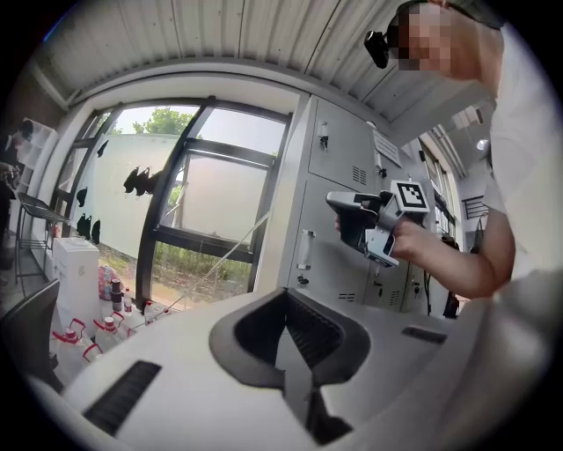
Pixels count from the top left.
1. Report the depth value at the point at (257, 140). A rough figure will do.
approx. 1.19m
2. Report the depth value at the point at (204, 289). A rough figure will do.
approx. 1.04m
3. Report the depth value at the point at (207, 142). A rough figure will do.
approx. 0.99m
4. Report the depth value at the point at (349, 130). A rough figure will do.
approx. 0.47m
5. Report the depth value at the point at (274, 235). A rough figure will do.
approx. 0.50m
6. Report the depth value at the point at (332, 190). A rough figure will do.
approx. 0.40m
